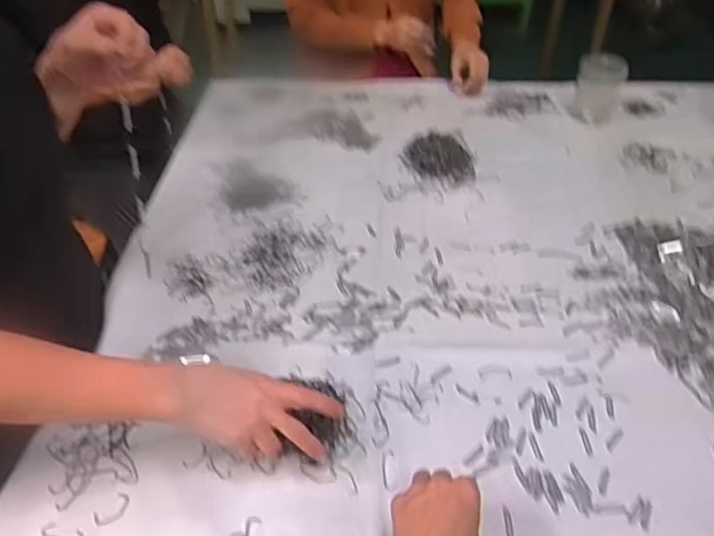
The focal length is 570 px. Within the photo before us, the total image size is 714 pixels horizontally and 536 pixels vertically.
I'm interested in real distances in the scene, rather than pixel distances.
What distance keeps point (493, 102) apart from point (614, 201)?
387 millimetres

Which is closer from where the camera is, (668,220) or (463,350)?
(463,350)

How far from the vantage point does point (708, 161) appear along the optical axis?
3.421 ft

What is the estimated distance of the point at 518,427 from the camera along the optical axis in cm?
64.2

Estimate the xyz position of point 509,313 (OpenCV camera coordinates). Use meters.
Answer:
(0.208, 0.062, 0.777)

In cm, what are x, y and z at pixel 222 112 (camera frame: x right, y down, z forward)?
(-29.4, -34.1, 125.3)

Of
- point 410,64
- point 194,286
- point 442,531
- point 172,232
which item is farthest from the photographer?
point 410,64

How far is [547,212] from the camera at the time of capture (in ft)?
3.13

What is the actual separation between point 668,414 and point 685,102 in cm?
86.8

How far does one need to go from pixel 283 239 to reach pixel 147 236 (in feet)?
0.70

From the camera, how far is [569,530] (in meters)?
0.56

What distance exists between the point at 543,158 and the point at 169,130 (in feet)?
2.41

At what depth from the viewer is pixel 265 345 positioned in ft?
2.40

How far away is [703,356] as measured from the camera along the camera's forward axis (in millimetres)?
718

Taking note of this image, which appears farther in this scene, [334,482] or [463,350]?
[463,350]

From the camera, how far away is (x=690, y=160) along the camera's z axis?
105.3 cm

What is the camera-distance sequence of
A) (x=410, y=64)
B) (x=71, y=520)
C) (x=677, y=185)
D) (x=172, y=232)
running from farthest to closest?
(x=410, y=64) → (x=677, y=185) → (x=172, y=232) → (x=71, y=520)

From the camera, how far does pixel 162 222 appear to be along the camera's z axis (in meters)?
0.92

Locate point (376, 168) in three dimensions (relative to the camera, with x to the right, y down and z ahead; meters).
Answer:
(0.035, -0.183, 1.053)

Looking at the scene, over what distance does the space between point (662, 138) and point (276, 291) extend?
32.92 inches

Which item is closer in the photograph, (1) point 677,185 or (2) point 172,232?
(2) point 172,232

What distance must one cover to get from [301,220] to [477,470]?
1.615 ft

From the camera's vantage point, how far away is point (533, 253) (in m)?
0.87
